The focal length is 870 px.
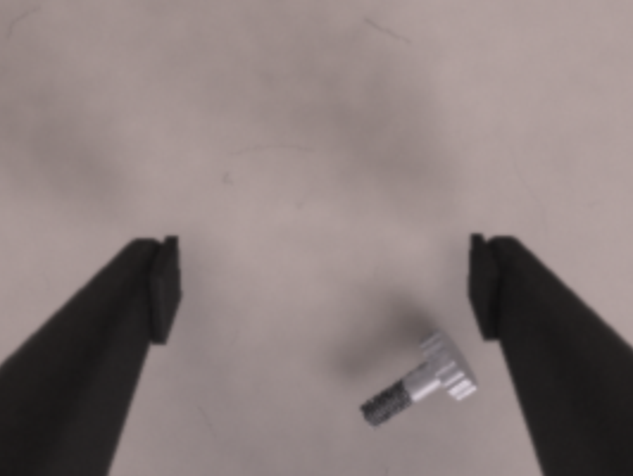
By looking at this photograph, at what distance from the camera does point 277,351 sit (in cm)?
19.0

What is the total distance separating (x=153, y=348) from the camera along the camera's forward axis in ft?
0.624

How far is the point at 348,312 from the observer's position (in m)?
0.187

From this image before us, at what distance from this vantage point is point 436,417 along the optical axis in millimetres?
195

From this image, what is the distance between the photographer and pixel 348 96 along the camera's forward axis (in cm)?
17.0

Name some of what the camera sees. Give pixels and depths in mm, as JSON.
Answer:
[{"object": "bolt", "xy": [424, 379], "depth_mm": 181}]

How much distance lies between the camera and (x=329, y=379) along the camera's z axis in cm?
19.2

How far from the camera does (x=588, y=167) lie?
175mm

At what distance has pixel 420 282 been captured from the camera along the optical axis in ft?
0.604

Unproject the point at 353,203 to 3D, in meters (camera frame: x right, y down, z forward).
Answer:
(0.008, -0.007, 0.178)
